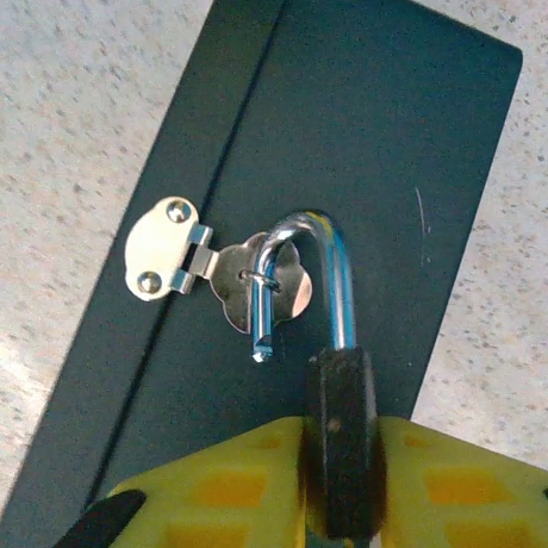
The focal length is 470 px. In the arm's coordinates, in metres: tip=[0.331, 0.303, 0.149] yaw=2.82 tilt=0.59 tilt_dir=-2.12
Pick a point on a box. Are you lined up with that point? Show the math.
Box: at (392, 109)
Going straight down, the gripper lands at: (341, 440)
Error right in the picture ≈ 0.015 m
Error up in the picture ≈ 0.075 m
Picture right, in the arm's axes = (cos(yaw), sin(yaw)) = (cos(2.82), sin(2.82)) = (-0.949, 0.316)
Picture up, in the arm's axes = (-sin(yaw), cos(yaw)) = (-0.316, -0.949)
Move = error right · picture right + error up · picture up = 0.015 · (-0.949, 0.316) + 0.075 · (-0.316, -0.949) = (-0.038, -0.066) m
New position = tip + move = (0.331, 0.303) + (-0.038, -0.066) = (0.293, 0.237) m
Length of the move = √((-0.038)² + (-0.066)²) = 0.076 m
Lined up (within 0.02 m)? 0.076 ≥ 0.02, so no
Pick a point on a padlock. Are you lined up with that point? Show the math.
Padlock: at (338, 299)
Going straight down, the gripper lands at: (341, 440)
Error right in the picture ≈ -0.001 m
Error up in the picture ≈ 0.028 m
Picture right, in the arm's axes = (cos(yaw), sin(yaw)) = (cos(2.82), sin(2.82)) = (-0.949, 0.316)
Picture up, in the arm's axes = (-sin(yaw), cos(yaw)) = (-0.316, -0.949)
Move = error right · picture right + error up · picture up = -0.001 · (-0.949, 0.316) + 0.028 · (-0.316, -0.949) = (-0.008, -0.027) m
New position = tip + move = (0.331, 0.303) + (-0.008, -0.027) = (0.323, 0.276) m
Length of the move = √((-0.008)² + (-0.027)²) = 0.028 m
Lined up (within 0.02 m)? 0.028 ≥ 0.02, so no
